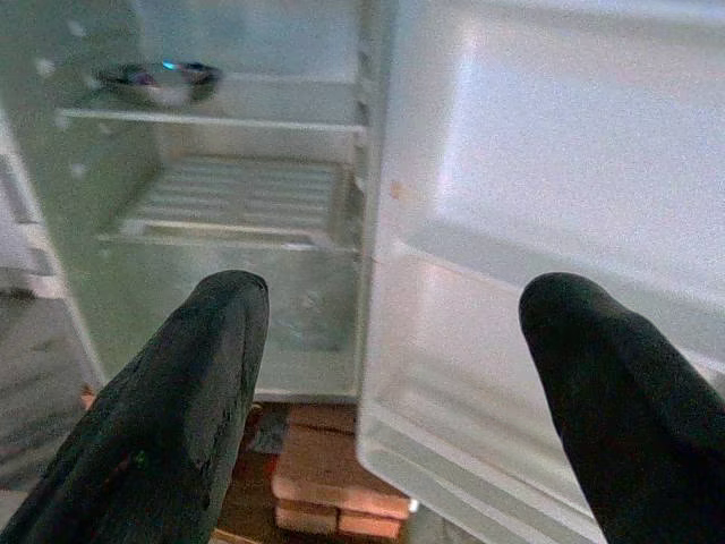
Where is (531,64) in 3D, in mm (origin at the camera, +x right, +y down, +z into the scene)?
(113, -133, 301)

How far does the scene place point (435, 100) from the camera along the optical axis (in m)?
0.34

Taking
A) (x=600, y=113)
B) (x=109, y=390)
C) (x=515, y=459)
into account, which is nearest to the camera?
(x=109, y=390)

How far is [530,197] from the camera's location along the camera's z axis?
13.76 inches

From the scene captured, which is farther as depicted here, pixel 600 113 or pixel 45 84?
pixel 45 84

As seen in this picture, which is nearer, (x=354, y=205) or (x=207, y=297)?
(x=207, y=297)

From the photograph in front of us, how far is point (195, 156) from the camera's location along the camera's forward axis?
82.5 cm

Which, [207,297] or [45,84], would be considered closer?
[207,297]

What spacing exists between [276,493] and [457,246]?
1.622 ft

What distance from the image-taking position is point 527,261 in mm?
360

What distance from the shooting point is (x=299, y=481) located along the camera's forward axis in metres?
0.66

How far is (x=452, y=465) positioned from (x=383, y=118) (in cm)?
36.2

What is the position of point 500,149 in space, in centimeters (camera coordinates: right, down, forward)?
(10.5, -8.8, 34.5)

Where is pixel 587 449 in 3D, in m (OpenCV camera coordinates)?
(0.038, 0.031, 0.076)

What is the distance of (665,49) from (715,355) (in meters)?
0.19

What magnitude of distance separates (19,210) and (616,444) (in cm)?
61.3

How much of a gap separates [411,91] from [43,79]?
16.65 inches

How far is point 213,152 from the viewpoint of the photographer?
2.746 feet

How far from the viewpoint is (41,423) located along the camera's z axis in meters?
0.91

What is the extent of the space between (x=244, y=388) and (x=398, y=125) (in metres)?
0.29

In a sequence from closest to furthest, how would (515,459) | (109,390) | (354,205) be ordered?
(109,390), (515,459), (354,205)

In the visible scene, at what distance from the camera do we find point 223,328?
7.6cm

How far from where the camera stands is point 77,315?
60.6cm
